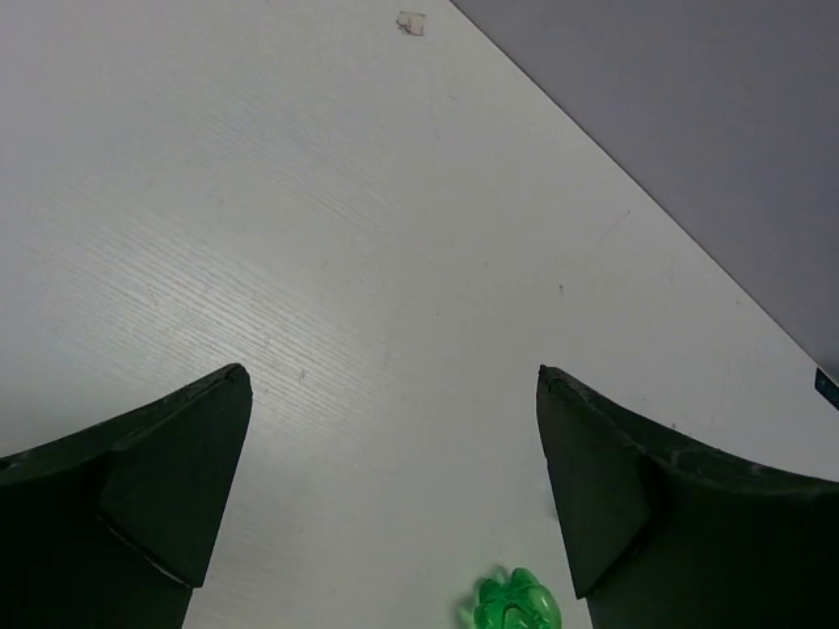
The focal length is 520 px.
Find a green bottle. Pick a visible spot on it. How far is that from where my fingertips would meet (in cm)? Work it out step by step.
Where the fingertips would meet: pixel (391, 377), depth ≈ 14.9 cm
Green bottle: pixel (514, 603), depth ≈ 37.1 cm
Ahead = object depth - fingertip depth = 37.1 - 14.9 = 22.2 cm
Right of the fingertips ≈ 8.2 cm
Down from the fingertips ≈ 19.0 cm
Distance = √(ahead² + right² + down²) = √(22.2² + 8.2² + 19.0²) = 30.3 cm
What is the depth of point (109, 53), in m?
0.311
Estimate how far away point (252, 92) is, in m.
0.353
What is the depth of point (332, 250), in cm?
36.9
